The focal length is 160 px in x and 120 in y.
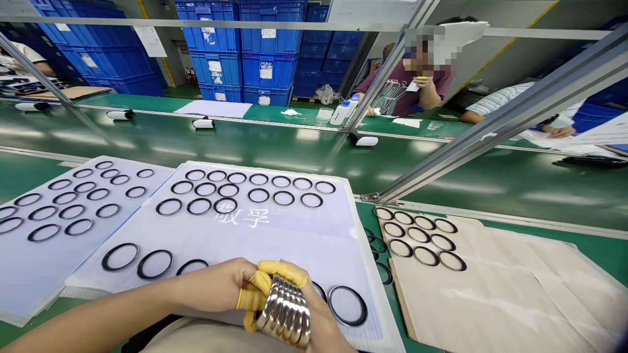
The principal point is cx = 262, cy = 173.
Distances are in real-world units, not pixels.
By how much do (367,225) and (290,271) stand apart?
0.416m

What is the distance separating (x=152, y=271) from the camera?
10.48 inches

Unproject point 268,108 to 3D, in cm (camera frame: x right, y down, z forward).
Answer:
(4.7, -68.3, 122.4)

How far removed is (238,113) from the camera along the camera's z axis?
1157 millimetres

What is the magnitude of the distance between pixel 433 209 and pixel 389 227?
0.240m

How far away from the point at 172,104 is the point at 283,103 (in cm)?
100.8

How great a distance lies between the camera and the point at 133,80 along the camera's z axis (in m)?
1.502

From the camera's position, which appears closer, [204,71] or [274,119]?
[274,119]

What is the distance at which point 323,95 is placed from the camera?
3390mm

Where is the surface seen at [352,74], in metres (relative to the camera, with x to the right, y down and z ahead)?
(2.012, -2.936, 3.465)

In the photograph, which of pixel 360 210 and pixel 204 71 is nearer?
pixel 360 210

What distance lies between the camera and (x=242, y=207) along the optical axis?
0.371 m

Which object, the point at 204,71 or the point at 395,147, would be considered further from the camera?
the point at 395,147

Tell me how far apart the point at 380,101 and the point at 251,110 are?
101.4 centimetres

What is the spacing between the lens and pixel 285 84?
4.338 feet

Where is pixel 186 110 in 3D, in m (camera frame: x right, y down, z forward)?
(-0.565, -0.623, 1.154)

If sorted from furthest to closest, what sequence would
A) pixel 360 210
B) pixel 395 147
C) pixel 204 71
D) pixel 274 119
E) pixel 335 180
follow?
pixel 395 147 → pixel 204 71 → pixel 274 119 → pixel 360 210 → pixel 335 180

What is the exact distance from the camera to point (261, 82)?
131.9cm

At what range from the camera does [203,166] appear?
477 mm

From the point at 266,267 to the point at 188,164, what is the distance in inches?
16.91

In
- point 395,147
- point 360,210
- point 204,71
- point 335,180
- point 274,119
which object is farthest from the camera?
point 395,147

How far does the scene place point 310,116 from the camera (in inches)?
43.65

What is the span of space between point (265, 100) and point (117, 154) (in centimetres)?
157.4
